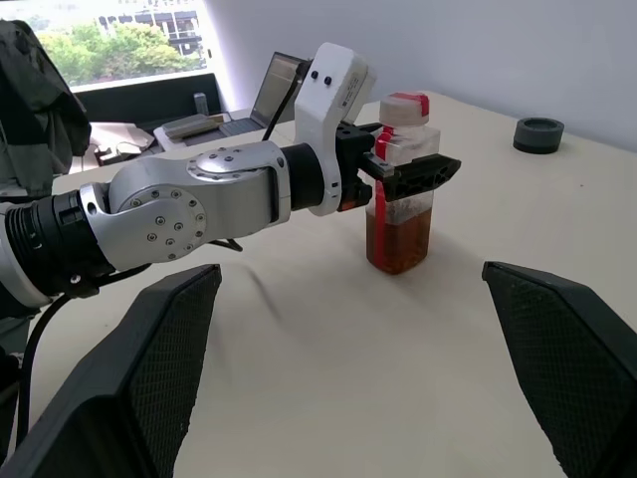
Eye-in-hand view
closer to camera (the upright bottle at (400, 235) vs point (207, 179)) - Point (207, 179).
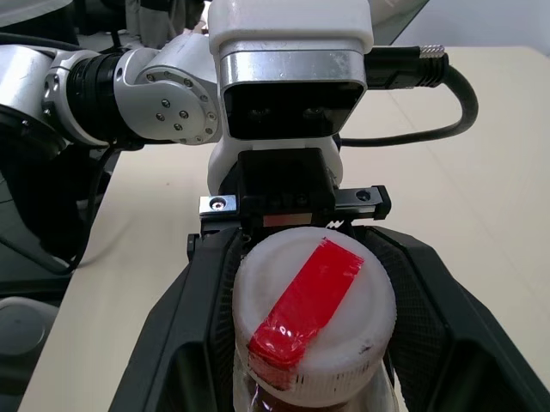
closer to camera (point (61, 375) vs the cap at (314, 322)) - The cap at (314, 322).
